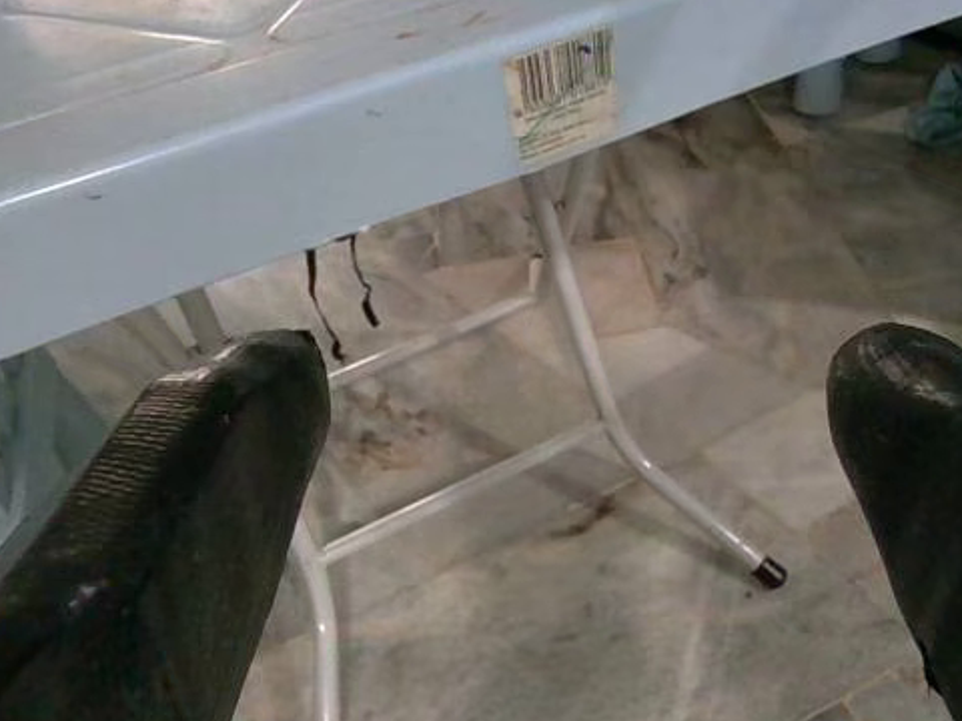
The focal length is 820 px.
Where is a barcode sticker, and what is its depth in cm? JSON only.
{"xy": [558, 91], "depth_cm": 21.9}
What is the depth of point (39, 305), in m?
0.194
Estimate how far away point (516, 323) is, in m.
1.232
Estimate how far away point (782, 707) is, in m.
0.828
